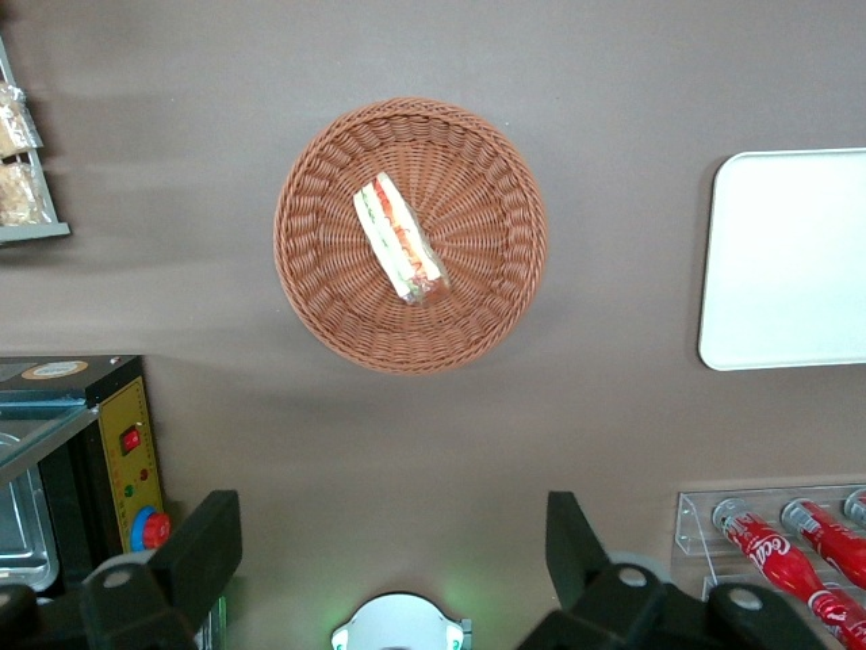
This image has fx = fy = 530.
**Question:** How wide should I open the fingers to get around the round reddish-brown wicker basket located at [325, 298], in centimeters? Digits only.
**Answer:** 29.2

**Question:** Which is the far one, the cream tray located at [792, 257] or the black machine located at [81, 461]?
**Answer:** cream tray

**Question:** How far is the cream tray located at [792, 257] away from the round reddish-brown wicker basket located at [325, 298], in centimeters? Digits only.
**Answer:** 56.6

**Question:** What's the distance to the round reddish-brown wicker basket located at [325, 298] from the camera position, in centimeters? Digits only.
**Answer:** 60.5

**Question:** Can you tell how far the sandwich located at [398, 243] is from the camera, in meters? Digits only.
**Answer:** 0.517

